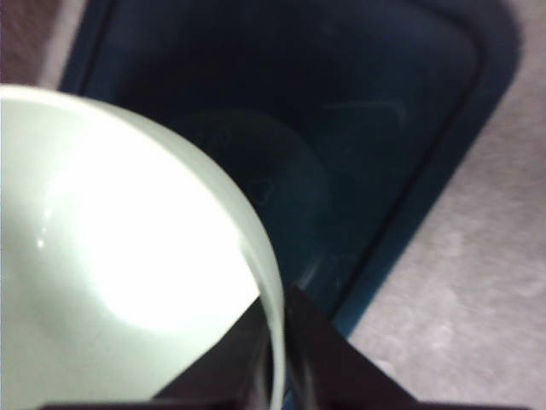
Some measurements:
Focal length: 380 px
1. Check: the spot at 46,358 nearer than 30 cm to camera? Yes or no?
yes
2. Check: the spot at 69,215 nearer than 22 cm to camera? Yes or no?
yes
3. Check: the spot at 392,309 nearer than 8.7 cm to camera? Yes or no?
no
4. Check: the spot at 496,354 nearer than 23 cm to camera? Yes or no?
yes
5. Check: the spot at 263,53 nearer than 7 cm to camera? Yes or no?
no
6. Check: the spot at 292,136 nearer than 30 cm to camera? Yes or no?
yes
